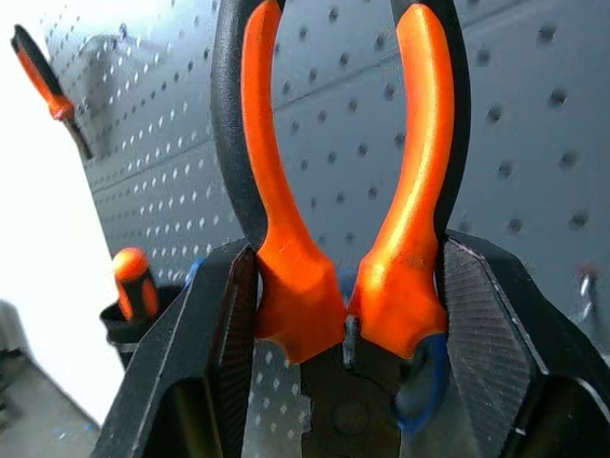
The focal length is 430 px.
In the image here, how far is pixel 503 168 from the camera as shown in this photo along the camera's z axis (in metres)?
0.210

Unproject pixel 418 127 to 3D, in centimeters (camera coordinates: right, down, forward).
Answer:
(2.4, -2.1, 8.7)

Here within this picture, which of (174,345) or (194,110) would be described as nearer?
(174,345)

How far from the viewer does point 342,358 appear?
89 mm

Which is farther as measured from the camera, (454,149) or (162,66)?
(162,66)

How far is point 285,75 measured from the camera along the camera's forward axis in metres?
0.296

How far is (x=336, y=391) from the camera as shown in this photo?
90 millimetres

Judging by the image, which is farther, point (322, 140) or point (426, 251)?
point (322, 140)

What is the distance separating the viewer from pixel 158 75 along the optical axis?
410 mm

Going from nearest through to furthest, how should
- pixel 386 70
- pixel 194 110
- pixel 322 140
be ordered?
pixel 386 70
pixel 322 140
pixel 194 110

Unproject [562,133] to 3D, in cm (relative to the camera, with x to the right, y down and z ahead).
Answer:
(11.5, -4.3, 18.8)

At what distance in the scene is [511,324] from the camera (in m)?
0.066

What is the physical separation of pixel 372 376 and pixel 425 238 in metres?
0.031

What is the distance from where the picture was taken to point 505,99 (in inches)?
7.89

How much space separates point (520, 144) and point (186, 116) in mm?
293

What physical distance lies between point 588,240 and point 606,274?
0.66 inches

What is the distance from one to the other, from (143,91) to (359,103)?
279 millimetres

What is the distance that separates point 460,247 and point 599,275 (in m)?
0.153

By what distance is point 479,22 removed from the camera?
19.9cm

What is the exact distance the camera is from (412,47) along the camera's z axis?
0.088 m

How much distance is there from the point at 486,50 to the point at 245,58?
0.541ft

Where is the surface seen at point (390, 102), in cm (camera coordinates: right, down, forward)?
(4.9, -7.3, 24.4)

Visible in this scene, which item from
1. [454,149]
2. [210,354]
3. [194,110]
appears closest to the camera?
[210,354]
